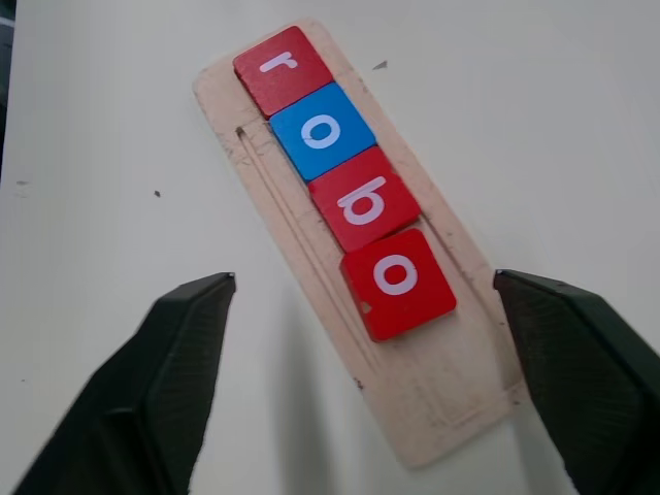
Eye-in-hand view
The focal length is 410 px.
Seen from the camera, the point at (529, 376) lies at a depth of nine centimetres.
The point at (14, 325) has a depth from the camera of seventeen centimetres.
Looking through the camera, the tray at (432, 396) is about thirteen centimetres away.
The distance between the lens and the point at (243, 196) is seventeen centimetres.
The segment joining the tray at (432, 396) and the point at (243, 196) has a length of eleven centimetres.
